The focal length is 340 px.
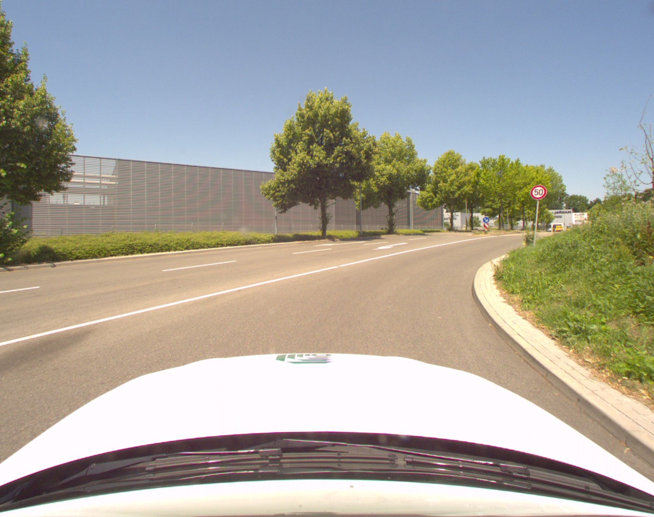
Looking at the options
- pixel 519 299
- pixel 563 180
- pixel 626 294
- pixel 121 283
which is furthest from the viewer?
pixel 563 180

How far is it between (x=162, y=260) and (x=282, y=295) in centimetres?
760

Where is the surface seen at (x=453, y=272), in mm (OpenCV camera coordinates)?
(3609, 365, 10251)

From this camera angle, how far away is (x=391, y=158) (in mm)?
29447

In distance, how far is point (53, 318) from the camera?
5.24 meters

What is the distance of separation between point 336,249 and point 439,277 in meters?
7.94

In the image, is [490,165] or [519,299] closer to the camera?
[519,299]

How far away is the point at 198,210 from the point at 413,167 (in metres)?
21.3

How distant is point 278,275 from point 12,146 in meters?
9.89

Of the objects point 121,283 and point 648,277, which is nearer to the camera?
point 648,277

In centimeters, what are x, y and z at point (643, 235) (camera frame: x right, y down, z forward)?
(718, -56, 840)

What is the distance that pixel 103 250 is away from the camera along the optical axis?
52.1ft

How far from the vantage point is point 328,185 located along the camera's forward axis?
23.5m

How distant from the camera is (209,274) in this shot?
9.45 meters

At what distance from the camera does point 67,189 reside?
39.7ft

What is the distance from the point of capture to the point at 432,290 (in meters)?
7.87

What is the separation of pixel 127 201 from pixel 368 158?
22.3 metres

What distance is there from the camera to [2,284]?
7860 mm

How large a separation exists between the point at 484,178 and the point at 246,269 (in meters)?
34.7

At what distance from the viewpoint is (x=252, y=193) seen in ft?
121

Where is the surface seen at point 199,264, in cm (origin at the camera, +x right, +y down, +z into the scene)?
(-440, 21, 1140)

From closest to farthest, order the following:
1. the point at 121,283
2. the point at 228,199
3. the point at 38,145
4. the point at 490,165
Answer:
the point at 121,283, the point at 38,145, the point at 228,199, the point at 490,165

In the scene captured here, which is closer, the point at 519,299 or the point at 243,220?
the point at 519,299
